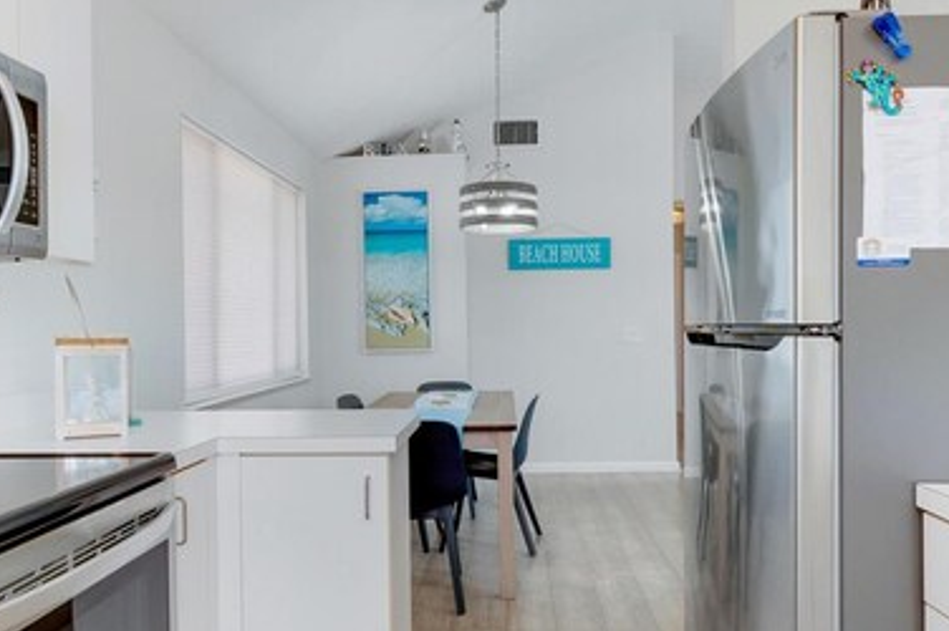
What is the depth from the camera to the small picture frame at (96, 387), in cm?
194.3
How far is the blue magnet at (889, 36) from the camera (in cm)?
135.7
